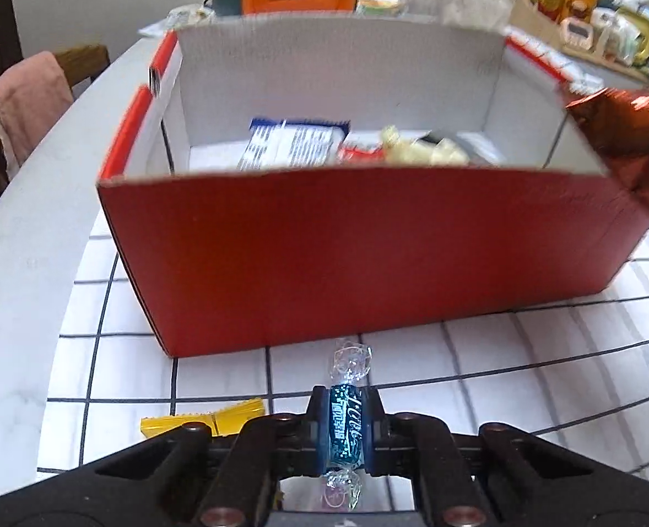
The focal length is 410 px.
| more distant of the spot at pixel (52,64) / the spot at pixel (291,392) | spot at pixel (52,64) |
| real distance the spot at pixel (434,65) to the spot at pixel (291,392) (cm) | 28.2 |
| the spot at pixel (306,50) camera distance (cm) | 28.9 |
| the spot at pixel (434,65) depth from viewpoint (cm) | 31.2 |
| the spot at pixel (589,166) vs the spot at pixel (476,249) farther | spot at pixel (589,166) |
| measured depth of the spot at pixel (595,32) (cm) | 66.8 |
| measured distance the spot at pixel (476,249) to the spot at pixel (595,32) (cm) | 90.0 |
